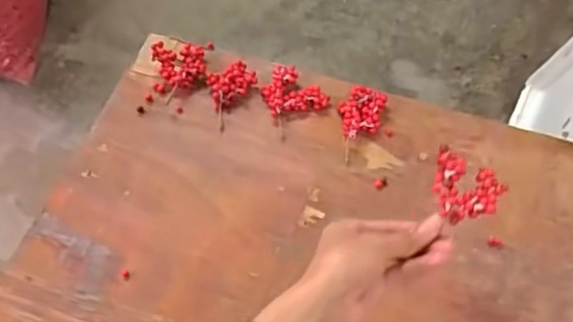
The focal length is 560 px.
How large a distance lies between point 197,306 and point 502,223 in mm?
305

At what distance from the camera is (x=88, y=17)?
1339 millimetres

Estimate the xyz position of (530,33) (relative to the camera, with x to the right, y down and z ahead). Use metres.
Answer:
(0.559, -0.292, 1.293)

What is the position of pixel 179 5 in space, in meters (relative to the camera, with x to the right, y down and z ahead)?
(-0.262, -0.380, 1.378)

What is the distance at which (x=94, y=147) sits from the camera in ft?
2.01

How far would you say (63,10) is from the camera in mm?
1340

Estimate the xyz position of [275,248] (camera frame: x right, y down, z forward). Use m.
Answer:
(-0.011, 0.086, 0.553)

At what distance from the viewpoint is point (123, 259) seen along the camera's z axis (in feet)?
1.80

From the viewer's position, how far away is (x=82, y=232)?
568 mm

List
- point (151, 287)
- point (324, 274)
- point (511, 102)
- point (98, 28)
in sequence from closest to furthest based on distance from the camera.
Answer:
point (324, 274) → point (151, 287) → point (511, 102) → point (98, 28)

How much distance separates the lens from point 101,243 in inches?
22.08

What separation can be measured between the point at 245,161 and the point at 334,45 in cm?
77.5

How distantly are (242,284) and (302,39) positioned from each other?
0.88 metres

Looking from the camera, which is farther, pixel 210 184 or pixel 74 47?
pixel 74 47

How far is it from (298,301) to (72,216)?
0.997ft

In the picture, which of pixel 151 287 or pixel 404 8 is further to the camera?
pixel 404 8

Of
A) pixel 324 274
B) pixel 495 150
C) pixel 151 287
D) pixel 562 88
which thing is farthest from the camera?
pixel 562 88

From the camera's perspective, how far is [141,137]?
619 millimetres

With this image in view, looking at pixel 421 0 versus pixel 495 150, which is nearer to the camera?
pixel 495 150

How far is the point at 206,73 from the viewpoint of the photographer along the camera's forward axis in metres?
0.64

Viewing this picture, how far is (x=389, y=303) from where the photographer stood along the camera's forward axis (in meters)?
0.52

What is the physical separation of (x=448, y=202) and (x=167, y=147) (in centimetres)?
30.4

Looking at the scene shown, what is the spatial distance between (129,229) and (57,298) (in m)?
0.09
